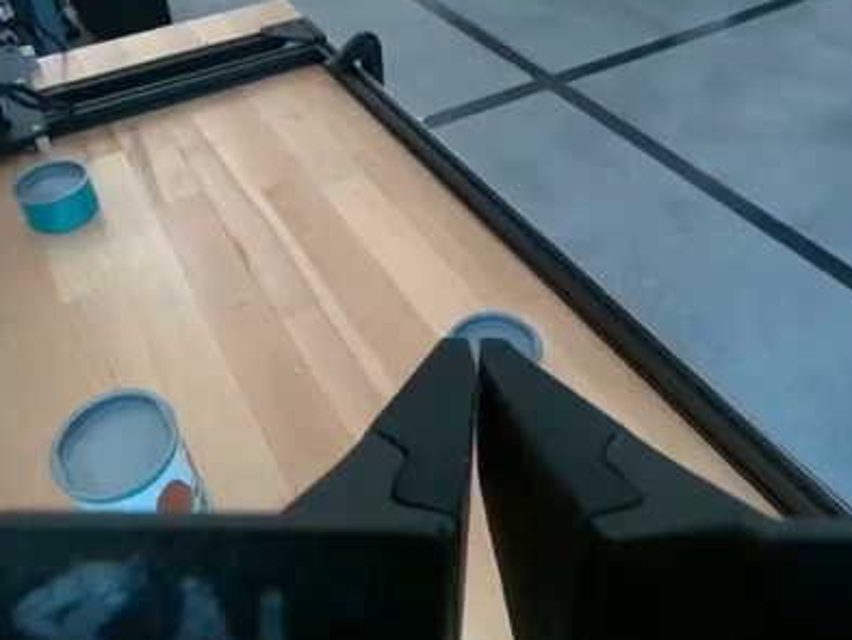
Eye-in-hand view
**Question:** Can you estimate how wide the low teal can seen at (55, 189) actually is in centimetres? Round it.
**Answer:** 6 cm

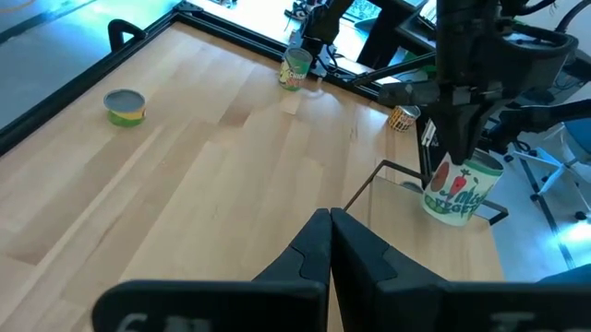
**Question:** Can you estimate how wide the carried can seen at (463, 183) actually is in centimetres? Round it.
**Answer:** 7 cm

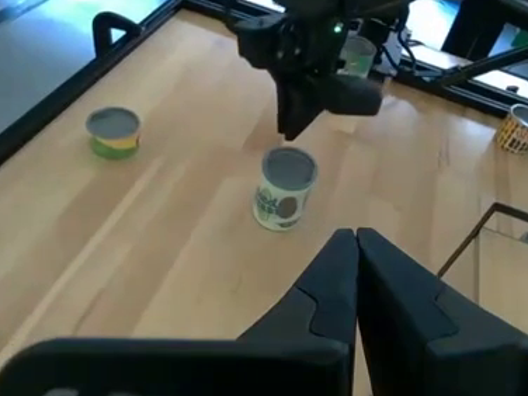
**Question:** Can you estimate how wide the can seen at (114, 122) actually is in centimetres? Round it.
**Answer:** 6 cm

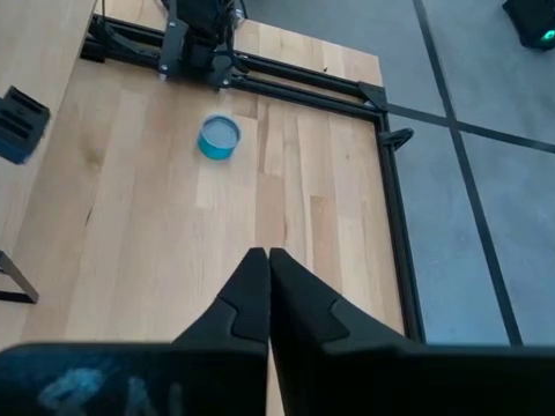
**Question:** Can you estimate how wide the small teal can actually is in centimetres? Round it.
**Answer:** 6 cm

